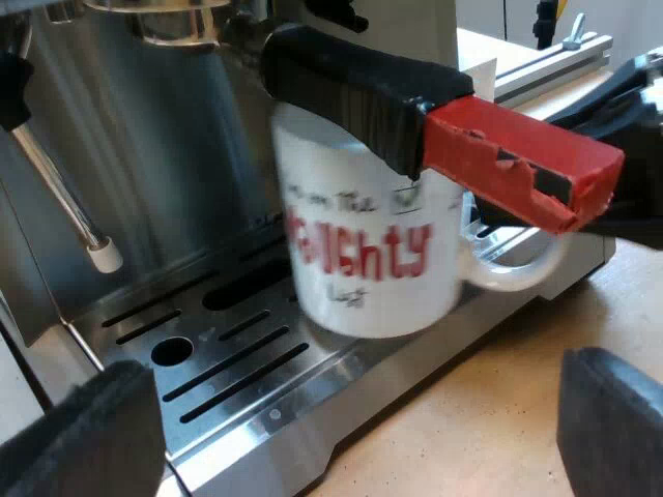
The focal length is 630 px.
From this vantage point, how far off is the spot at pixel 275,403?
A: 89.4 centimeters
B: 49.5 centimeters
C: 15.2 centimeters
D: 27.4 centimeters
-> D
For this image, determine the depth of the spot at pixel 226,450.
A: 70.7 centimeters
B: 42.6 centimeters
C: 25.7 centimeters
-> C
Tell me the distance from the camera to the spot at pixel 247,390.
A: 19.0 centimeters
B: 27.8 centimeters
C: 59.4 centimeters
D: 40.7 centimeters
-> B
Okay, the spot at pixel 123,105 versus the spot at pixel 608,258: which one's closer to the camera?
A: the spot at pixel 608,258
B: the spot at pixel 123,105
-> B
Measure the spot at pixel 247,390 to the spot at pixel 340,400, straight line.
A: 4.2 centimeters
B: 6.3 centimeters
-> A
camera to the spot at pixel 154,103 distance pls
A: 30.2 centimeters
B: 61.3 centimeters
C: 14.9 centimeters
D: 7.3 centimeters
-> A
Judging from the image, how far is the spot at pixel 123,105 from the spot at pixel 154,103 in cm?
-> 1.5 centimeters
